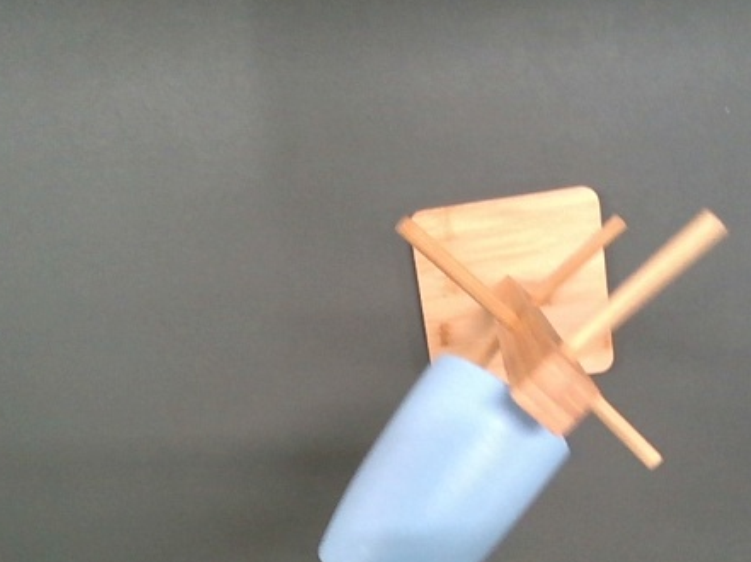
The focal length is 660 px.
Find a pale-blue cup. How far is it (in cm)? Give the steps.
Location: (458, 462)
Endpoints: (375, 444), (498, 543)
Span in the image = sqrt((498 - 375)^2 + (543 - 444)^2) = 158 px
Physical span: about 7.0 cm
Distance from the camera = focal length * physical span / span in the image = 660 * 7.0 / 158 = 29.2 cm
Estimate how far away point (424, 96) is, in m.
0.549
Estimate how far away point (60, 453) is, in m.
0.635
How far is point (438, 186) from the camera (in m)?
0.565
